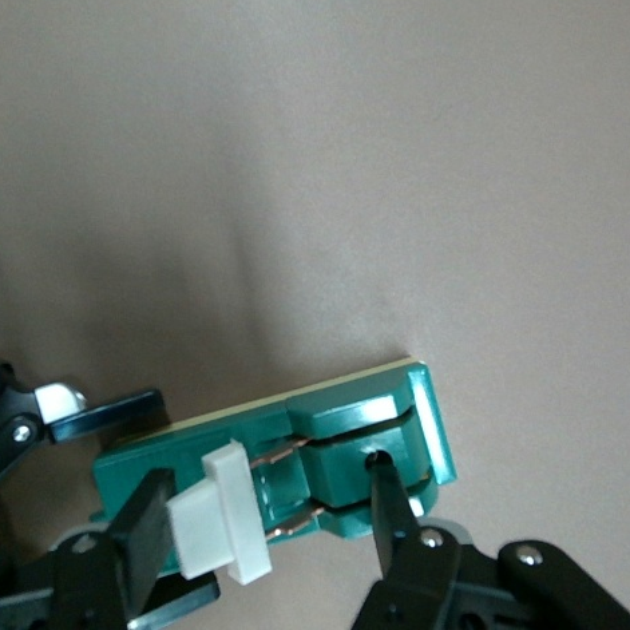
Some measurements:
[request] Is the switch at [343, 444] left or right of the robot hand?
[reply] Right
